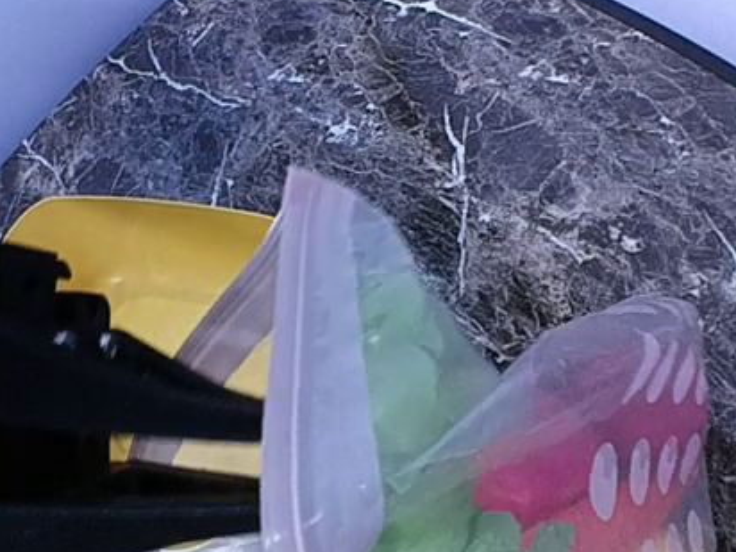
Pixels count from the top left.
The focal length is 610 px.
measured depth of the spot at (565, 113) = 459 millimetres.
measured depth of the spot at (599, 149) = 438 millimetres.
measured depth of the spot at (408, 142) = 499 millimetres.
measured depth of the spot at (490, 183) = 457 millimetres.
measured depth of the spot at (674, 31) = 455 millimetres.
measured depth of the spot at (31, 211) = 449 millimetres.
